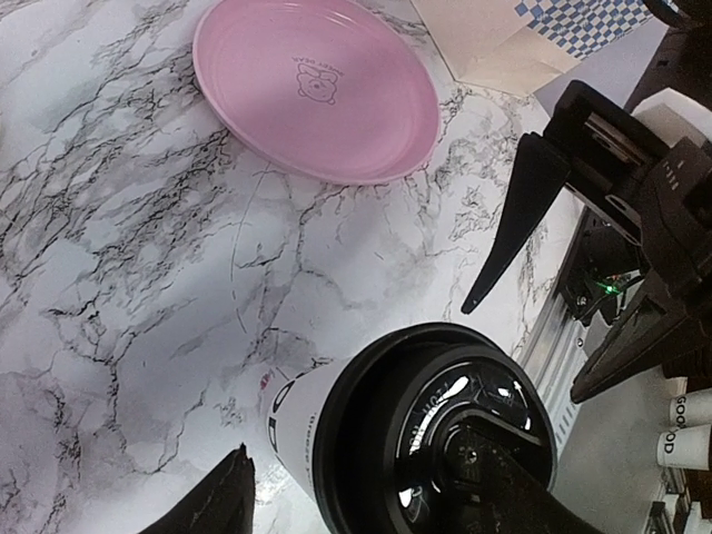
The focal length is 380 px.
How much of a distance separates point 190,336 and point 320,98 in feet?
0.625

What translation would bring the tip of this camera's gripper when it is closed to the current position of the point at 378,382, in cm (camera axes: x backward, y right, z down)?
(-0.9, 0.3, -2.3)

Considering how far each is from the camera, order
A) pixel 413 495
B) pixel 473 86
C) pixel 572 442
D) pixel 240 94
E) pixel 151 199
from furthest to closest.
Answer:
1. pixel 473 86
2. pixel 572 442
3. pixel 240 94
4. pixel 151 199
5. pixel 413 495

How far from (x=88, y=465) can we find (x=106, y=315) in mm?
80

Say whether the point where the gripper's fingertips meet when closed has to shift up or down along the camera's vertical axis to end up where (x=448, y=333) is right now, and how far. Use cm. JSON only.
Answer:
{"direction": "up", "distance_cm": 3.4}

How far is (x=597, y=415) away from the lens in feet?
1.199

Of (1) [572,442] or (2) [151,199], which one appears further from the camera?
(1) [572,442]

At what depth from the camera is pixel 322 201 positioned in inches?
9.62

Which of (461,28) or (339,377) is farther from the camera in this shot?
(461,28)

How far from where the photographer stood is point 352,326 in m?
0.233

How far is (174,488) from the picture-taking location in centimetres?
15.7

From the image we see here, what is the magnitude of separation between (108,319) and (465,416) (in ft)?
0.570

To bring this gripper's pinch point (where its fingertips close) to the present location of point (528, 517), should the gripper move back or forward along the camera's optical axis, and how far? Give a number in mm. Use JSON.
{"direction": "back", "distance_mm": 33}

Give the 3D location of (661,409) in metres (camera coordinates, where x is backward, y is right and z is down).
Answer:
(-0.492, 0.530, 0.240)

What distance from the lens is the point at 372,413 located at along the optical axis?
0.312ft

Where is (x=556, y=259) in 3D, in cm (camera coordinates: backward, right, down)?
(-37.6, 21.3, -1.6)

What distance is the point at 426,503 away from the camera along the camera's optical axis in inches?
3.45

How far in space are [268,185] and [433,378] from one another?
172 millimetres

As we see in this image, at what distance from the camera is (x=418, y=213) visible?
28.5 centimetres

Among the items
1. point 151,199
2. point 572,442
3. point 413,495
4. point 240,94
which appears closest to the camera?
point 413,495

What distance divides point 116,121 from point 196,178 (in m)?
0.067

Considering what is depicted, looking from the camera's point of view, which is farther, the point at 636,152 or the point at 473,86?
the point at 473,86

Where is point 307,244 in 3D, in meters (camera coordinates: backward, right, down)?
(-0.232, -0.034, -0.019)

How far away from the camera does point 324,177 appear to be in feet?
0.708

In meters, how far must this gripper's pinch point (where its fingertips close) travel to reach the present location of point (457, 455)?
0.025

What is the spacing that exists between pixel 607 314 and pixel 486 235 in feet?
0.812

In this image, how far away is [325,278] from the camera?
0.761ft
